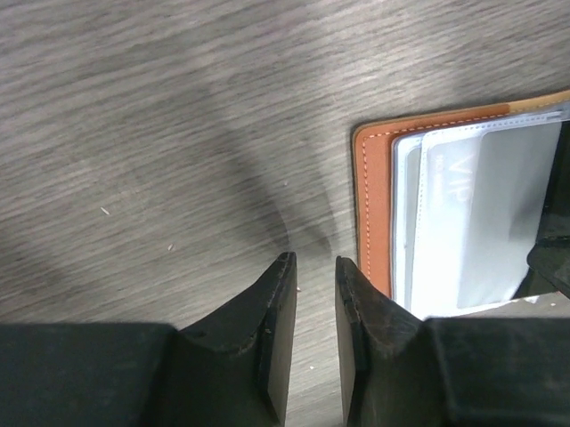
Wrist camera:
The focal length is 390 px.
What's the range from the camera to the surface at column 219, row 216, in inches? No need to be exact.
6 inches
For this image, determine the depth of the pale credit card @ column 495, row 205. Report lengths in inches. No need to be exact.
6 inches
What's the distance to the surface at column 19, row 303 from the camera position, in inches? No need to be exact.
6 inches
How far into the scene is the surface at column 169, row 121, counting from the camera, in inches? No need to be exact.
5 inches
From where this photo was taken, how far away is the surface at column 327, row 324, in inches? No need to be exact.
7 inches
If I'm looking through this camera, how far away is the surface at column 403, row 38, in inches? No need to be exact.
5 inches
